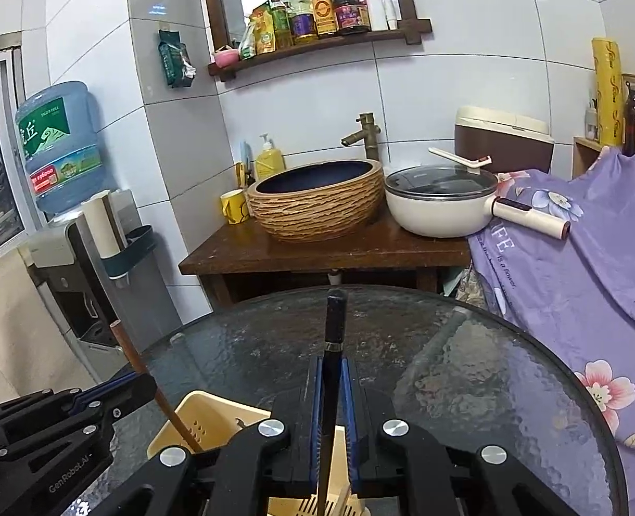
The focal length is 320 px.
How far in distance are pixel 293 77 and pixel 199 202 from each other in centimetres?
53.8

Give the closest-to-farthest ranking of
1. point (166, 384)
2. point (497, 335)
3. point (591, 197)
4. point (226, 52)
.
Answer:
1. point (497, 335)
2. point (166, 384)
3. point (591, 197)
4. point (226, 52)

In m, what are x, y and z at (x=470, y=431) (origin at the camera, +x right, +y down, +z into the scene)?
(0.172, 0.193, 0.292)

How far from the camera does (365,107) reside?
991 millimetres

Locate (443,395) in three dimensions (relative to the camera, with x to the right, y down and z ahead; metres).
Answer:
(0.156, 0.168, 0.349)

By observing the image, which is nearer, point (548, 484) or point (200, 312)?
point (548, 484)

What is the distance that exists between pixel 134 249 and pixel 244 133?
601 millimetres

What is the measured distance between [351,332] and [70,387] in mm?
1102

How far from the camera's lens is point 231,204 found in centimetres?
108.2

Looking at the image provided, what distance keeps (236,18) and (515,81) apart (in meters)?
1.008

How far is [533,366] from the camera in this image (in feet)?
1.124

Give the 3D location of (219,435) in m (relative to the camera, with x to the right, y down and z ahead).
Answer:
(-0.085, 0.148, 0.232)

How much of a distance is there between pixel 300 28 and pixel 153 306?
3.385ft

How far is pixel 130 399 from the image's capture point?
14.1 centimetres

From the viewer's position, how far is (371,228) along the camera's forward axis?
2.735ft

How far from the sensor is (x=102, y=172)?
0.822 m

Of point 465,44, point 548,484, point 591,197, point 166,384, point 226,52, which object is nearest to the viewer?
point 548,484

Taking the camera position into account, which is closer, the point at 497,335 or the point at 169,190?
the point at 497,335

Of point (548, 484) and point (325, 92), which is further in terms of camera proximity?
point (325, 92)

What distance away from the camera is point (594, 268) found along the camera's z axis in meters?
0.453

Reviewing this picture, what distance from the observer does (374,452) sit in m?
0.069

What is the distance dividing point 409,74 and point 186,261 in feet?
3.027

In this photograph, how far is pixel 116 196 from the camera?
2.776ft
